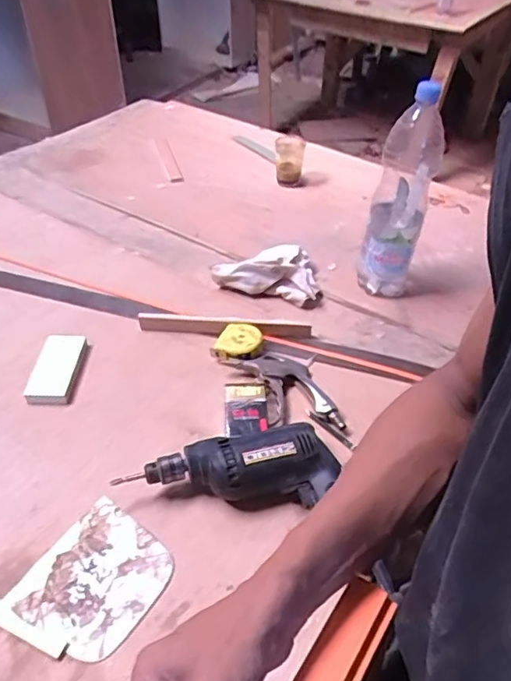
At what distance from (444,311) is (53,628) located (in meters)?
0.70

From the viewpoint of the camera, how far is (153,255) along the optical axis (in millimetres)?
1022

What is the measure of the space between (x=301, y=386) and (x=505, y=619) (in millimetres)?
476

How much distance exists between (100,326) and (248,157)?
661 millimetres

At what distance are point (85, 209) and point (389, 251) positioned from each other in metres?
0.63

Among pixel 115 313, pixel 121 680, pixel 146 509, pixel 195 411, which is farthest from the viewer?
pixel 115 313

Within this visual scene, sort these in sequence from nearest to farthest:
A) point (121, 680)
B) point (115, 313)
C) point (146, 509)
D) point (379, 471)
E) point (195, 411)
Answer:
point (379, 471), point (121, 680), point (146, 509), point (195, 411), point (115, 313)

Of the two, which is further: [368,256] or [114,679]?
[368,256]

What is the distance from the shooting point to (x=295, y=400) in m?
0.76

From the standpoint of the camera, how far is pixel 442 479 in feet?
1.46

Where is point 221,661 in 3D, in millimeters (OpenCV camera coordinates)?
(-22, 204, 350)

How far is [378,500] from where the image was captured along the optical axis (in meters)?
0.42

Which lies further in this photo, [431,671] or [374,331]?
[374,331]

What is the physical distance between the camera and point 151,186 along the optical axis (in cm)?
119.8

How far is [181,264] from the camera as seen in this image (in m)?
1.01

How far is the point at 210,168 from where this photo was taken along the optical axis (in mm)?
1258

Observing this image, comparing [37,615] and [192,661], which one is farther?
[37,615]

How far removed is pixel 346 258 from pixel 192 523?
22.69 inches

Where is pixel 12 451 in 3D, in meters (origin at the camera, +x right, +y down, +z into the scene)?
(-0.311, 0.142, 0.703)

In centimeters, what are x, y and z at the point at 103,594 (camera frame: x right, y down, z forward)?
(-15.8, 26.5, 57.4)

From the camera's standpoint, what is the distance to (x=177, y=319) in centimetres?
86.9

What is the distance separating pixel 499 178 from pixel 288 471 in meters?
0.40

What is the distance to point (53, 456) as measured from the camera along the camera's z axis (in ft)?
2.28
